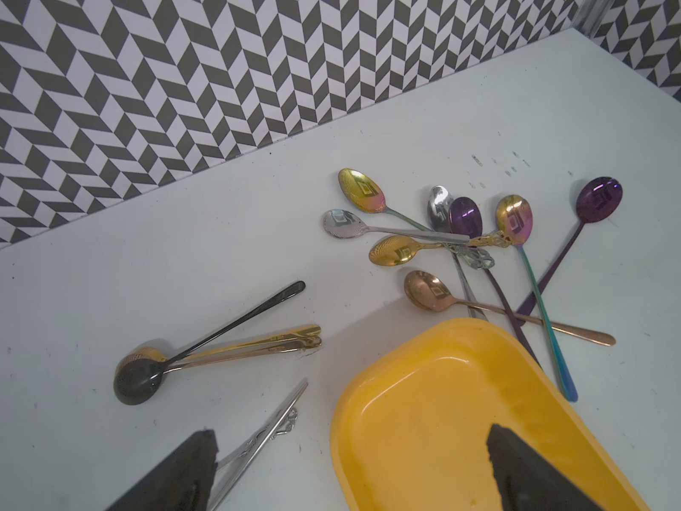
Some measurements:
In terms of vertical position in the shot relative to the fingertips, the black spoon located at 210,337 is further up.
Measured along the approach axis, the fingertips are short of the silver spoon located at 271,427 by 115 mm.
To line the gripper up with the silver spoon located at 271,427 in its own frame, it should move 60 mm left and 156 mm down.
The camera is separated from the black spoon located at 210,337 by 307 mm.
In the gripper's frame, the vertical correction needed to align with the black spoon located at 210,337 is 111 mm down.
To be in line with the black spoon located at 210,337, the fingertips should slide 134 mm left.
